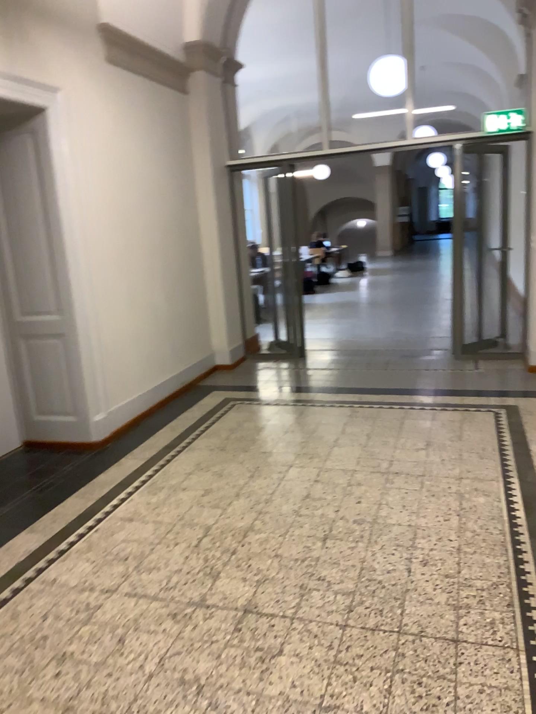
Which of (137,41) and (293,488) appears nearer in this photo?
(293,488)

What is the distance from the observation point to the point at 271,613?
2340 mm

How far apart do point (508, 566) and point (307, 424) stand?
2.12 meters

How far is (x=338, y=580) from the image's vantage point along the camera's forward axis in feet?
8.30

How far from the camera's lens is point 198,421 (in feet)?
15.6

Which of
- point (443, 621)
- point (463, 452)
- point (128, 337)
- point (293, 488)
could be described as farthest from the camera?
point (128, 337)

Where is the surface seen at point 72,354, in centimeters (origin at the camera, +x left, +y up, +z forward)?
(138, -4, 425)

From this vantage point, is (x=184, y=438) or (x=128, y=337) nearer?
(x=184, y=438)

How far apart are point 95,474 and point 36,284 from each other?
1.45 metres

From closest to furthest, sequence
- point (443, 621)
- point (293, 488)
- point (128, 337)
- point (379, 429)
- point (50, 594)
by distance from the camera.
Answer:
point (443, 621) < point (50, 594) < point (293, 488) < point (379, 429) < point (128, 337)

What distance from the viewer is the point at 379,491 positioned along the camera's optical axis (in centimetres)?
334

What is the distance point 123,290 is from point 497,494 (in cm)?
309

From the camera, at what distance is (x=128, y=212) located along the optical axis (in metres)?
4.80

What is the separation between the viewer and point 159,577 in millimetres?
2643

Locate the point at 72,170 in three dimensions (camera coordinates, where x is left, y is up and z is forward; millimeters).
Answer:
(1349, 1245, 4141)

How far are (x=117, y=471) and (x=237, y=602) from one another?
66.8 inches

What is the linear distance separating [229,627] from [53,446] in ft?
8.69

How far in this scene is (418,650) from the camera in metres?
2.09

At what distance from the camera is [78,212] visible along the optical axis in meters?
4.21

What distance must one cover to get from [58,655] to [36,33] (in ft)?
11.7

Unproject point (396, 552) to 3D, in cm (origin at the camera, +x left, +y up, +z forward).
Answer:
(-59, -92, 271)

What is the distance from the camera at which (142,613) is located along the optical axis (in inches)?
94.3

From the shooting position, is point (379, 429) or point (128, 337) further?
point (128, 337)
